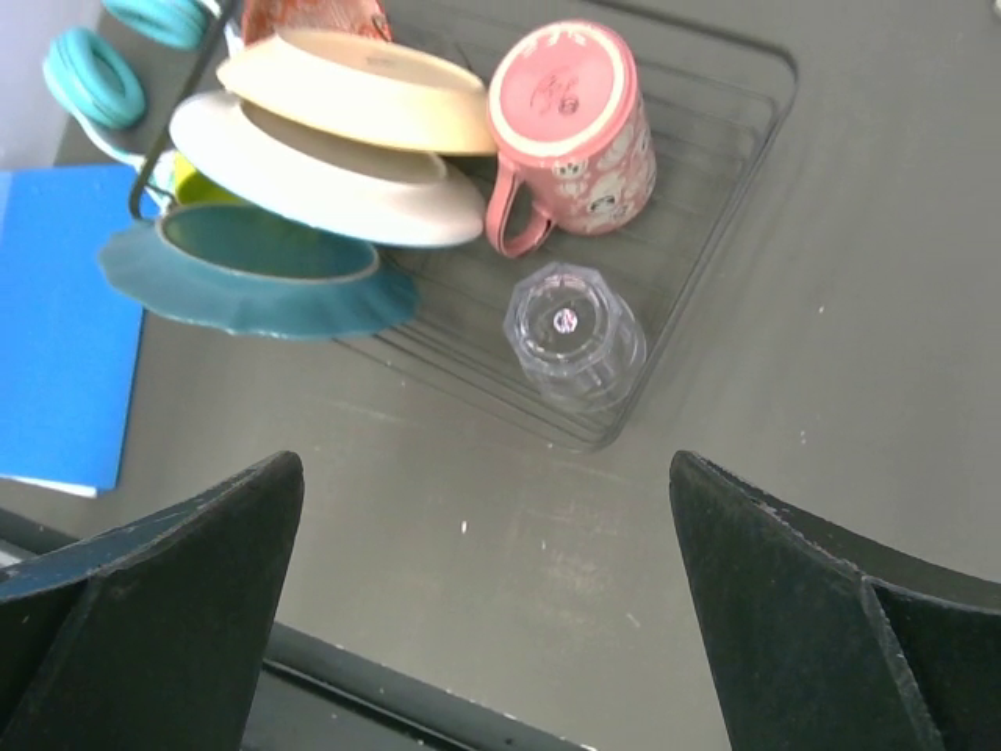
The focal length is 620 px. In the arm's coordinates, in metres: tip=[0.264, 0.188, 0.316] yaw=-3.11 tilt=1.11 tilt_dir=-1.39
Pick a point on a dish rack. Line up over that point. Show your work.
Dish rack: pixel (717, 86)
Spot straight below the gripper: (617, 496)
Error right in the picture ≈ 0.087 m
Error up in the picture ≈ 0.297 m
Picture right, in the arm's axes = (cos(yaw), sin(yaw)) = (cos(-3.11), sin(-3.11)) = (-1.000, -0.032)
Picture up, in the arm's axes = (-sin(yaw), cos(yaw)) = (0.032, -1.000)
Move = error right × picture right + error up × picture up = 0.087 × (-1.000, -0.032) + 0.297 × (0.032, -1.000) = (-0.077, -0.300) m
Target = tip + move = (0.264, 0.188) + (-0.077, -0.300) = (0.187, -0.112) m
Length of the move = √((-0.077)² + (-0.300)²) = 0.310 m
Already lined up (within 0.02 m)? 0.310 ≥ 0.02, so no
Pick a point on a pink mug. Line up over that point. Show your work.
Pink mug: pixel (565, 105)
Spot straight below the gripper: (617, 496)
Error right in the picture ≈ -0.004 m
Error up in the picture ≈ 0.205 m
Picture right, in the arm's axes = (cos(yaw), sin(yaw)) = (cos(-3.11), sin(-3.11)) = (-1.000, -0.032)
Picture up, in the arm's axes = (-sin(yaw), cos(yaw)) = (0.032, -1.000)
Move = error right × picture right + error up × picture up = -0.004 × (-1.000, -0.032) + 0.205 × (0.032, -1.000) = (0.011, -0.205) m
Target = tip + move = (0.264, 0.188) + (0.011, -0.205) = (0.275, -0.017) m
Length of the move = √(0.011² + (-0.205)²) = 0.205 m
Already lined up (within 0.02 m)? 0.205 ≥ 0.02, so no
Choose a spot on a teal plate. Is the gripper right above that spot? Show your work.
Teal plate: pixel (238, 269)
Spot straight below the gripper: (617, 496)
Error right in the picture ≈ -0.192 m
Error up in the picture ≈ 0.124 m
Picture right, in the arm's axes = (cos(yaw), sin(yaw)) = (cos(-3.11), sin(-3.11)) = (-1.000, -0.032)
Picture up, in the arm's axes = (-sin(yaw), cos(yaw)) = (0.032, -1.000)
Move = error right × picture right + error up × picture up = -0.192 × (-1.000, -0.032) + 0.124 × (0.032, -1.000) = (0.196, -0.118) m
Target = tip + move = (0.264, 0.188) + (0.196, -0.118) = (0.460, 0.070) m
Length of the move = √(0.196² + (-0.118)²) = 0.229 m
Lined up (within 0.02 m)? 0.229 ≥ 0.02, so no
